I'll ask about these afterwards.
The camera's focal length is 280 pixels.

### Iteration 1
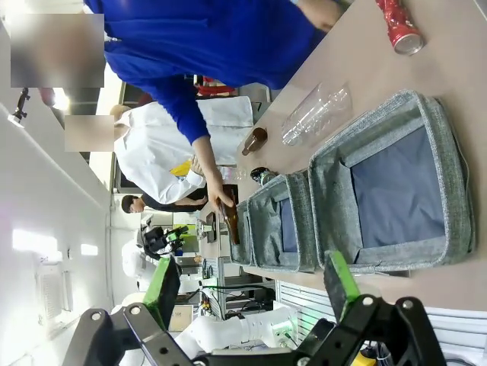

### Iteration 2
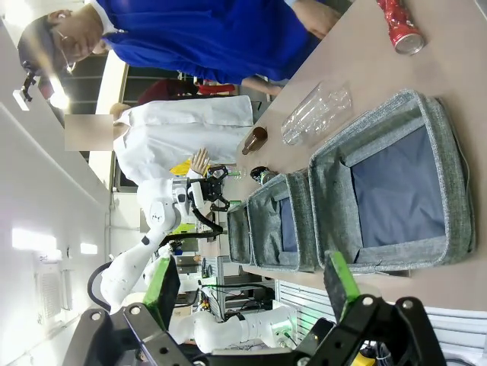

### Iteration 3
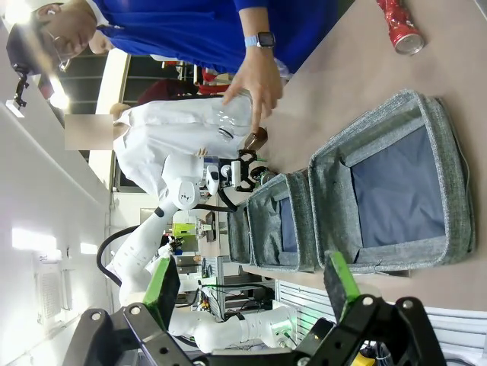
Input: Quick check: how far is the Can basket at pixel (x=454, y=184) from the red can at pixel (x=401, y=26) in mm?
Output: 248
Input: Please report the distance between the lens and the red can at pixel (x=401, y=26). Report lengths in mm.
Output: 314
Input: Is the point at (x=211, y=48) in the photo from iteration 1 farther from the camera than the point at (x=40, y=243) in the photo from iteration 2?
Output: Nope.
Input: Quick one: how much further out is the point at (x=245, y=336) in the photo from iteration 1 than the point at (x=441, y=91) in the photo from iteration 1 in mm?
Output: 665
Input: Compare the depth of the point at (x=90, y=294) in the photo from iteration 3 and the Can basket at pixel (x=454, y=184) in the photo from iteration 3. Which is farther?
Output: point at (x=90, y=294) in the photo from iteration 3
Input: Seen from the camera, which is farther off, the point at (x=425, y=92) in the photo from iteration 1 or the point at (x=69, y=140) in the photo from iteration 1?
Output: point at (x=69, y=140) in the photo from iteration 1
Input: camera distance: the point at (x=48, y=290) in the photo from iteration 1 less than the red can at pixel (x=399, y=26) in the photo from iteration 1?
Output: Nope.
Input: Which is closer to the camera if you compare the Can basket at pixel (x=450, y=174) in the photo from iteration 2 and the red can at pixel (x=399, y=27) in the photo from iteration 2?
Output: Can basket
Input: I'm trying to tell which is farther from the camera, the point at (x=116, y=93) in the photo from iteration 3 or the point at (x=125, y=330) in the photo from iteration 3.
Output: point at (x=116, y=93) in the photo from iteration 3
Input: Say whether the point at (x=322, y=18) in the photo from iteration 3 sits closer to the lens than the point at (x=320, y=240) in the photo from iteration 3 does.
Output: Nope.
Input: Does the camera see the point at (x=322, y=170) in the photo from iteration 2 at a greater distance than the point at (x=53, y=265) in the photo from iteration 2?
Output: Nope.
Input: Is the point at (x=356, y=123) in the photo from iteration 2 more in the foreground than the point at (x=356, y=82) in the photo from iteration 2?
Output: Yep.
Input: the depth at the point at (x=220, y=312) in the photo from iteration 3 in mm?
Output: 2286
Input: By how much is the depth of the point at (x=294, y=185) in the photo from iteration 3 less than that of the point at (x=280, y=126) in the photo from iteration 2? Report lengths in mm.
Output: 279
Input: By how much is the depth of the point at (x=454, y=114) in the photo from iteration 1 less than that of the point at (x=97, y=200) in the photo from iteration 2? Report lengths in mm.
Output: 4520
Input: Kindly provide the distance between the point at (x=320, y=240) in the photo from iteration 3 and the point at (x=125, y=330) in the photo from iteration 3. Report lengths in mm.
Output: 447
